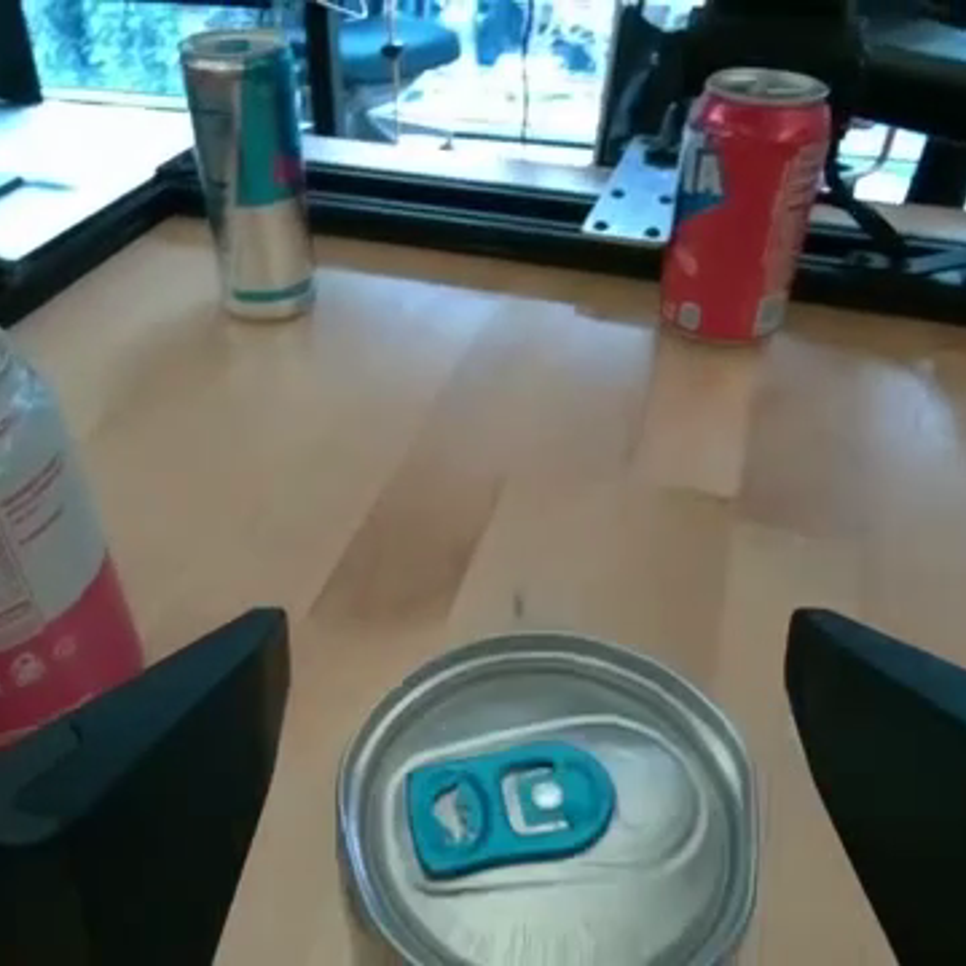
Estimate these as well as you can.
Work out how long the red can at pixel (758, 135) is. Use inches. Just the number.
5.0

Quick check: the red can at pixel (758, 135) wider than 5 inches? Reply YES or NO.
NO

how far the silver can at pixel (240, 65) from the red can at pixel (758, 135)
Use inches. Just the number.
9.2

